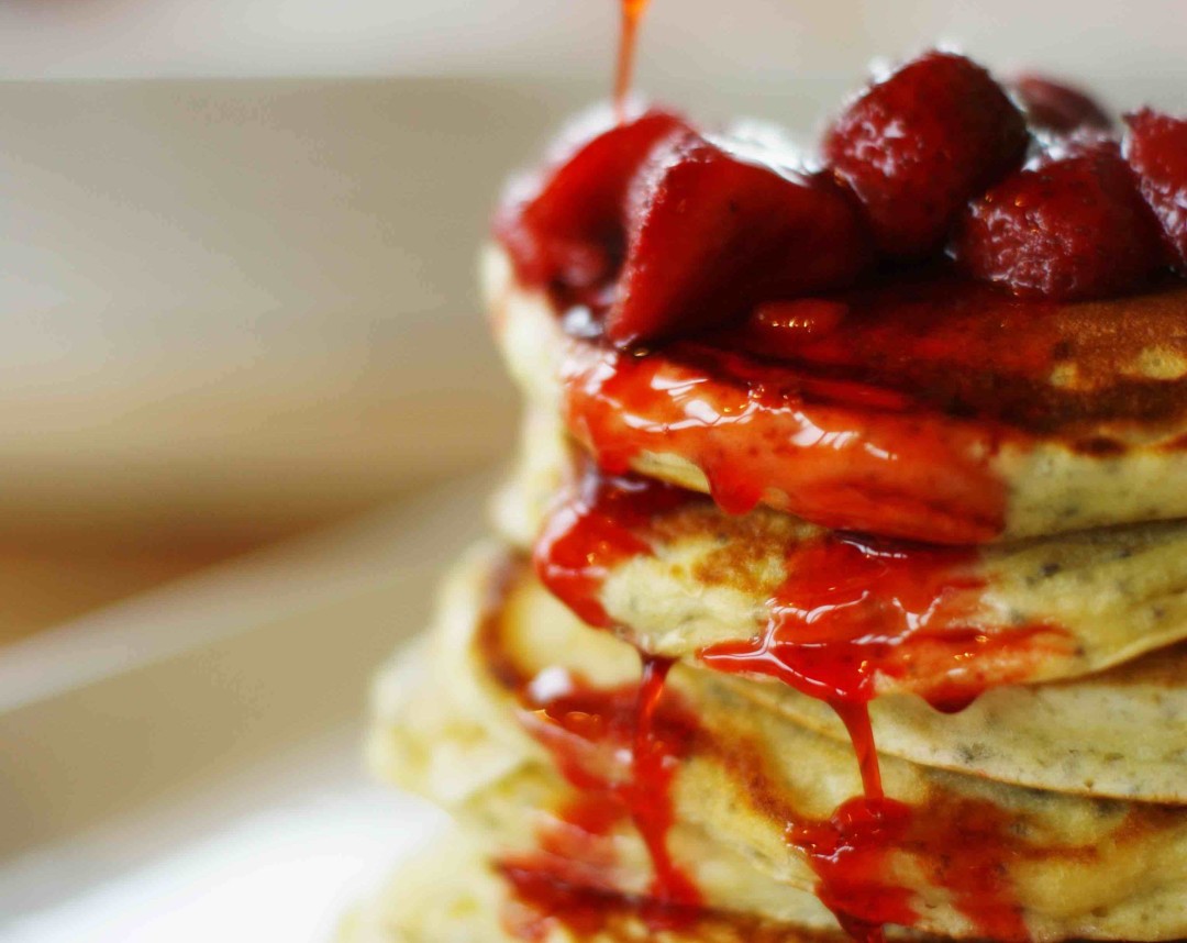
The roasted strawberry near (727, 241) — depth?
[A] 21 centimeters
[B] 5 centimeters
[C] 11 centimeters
[A] 21 centimeters
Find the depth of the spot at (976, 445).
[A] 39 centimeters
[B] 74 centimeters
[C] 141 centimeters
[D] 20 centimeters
[D] 20 centimeters
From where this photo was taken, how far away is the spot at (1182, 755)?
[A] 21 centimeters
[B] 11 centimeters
[A] 21 centimeters
